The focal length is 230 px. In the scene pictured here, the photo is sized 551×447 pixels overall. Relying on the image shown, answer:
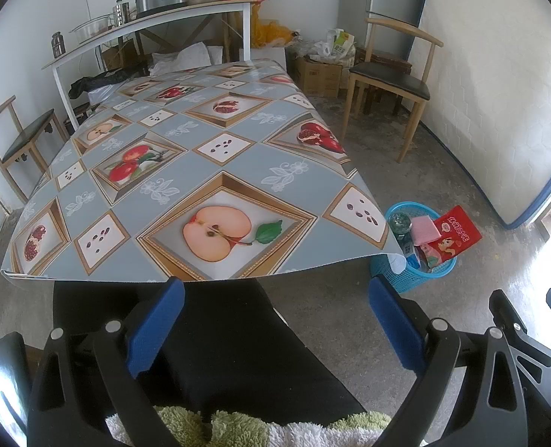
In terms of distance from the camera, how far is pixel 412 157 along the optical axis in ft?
3.621

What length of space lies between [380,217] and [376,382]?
551 millimetres

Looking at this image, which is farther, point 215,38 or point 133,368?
point 215,38

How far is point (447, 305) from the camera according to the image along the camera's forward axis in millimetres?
609

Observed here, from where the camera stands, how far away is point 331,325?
604 mm

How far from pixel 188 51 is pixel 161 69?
0.810 ft

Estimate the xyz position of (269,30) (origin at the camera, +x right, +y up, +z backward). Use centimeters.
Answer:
(-5.1, 156.2, -138.3)

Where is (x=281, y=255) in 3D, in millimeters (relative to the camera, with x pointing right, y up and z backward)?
(5, -28, -203)

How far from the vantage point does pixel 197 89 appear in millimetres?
470

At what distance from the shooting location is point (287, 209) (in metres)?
0.233

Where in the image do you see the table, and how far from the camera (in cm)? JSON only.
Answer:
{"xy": [186, 171], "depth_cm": 27.4}

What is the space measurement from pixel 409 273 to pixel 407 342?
0.520 metres

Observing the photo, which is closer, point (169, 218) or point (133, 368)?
point (133, 368)

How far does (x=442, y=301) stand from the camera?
61.9cm

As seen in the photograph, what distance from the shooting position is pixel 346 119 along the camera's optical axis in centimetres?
106.6

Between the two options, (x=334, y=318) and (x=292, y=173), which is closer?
(x=292, y=173)

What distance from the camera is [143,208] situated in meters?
0.235

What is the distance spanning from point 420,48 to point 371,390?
210.6 centimetres
